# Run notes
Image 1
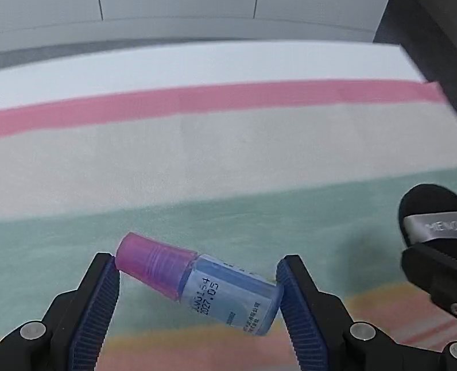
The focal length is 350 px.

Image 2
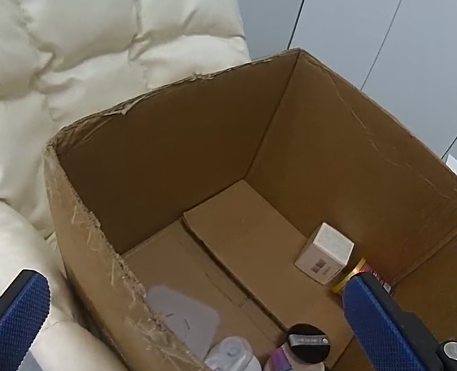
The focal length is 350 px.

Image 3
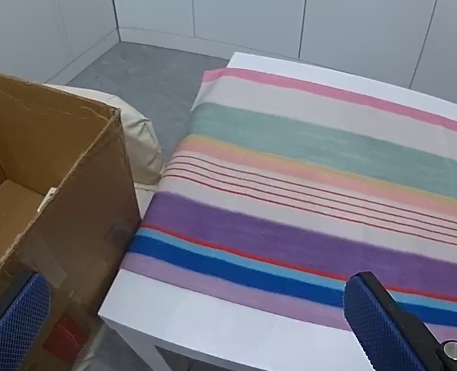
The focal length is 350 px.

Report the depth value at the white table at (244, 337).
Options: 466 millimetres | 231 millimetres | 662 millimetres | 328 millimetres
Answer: 328 millimetres
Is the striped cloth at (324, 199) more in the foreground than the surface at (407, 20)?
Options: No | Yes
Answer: Yes
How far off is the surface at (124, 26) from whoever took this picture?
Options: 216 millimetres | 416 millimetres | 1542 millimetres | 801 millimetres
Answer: 1542 millimetres
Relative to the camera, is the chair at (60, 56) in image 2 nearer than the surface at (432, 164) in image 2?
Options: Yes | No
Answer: No
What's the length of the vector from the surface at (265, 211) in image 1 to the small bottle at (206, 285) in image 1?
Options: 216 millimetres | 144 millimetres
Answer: 144 millimetres
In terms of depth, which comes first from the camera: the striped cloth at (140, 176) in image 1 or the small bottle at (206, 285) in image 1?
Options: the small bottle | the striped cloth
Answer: the small bottle
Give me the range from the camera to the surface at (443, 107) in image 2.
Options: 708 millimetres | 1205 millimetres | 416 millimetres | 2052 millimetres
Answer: 1205 millimetres
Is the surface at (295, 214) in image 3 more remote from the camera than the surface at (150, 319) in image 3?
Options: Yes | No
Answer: Yes
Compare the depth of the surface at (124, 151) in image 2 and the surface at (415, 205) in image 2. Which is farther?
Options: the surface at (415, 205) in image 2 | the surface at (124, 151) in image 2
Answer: the surface at (415, 205) in image 2
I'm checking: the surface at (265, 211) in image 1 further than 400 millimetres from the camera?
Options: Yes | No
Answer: No
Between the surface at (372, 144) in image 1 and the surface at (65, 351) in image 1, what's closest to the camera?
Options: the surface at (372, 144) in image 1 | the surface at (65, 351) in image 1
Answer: the surface at (65, 351) in image 1
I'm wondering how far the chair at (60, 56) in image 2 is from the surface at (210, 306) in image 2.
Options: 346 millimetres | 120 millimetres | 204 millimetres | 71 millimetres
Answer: 346 millimetres
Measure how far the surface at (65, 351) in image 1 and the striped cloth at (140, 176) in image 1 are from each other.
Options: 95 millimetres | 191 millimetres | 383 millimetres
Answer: 191 millimetres
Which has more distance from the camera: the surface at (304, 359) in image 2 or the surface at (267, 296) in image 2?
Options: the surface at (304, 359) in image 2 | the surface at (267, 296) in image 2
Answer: the surface at (267, 296) in image 2
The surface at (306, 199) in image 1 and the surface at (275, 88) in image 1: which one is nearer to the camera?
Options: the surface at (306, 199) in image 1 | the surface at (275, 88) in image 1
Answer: the surface at (306, 199) in image 1
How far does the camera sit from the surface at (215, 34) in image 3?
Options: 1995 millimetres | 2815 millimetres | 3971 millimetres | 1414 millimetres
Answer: 1414 millimetres
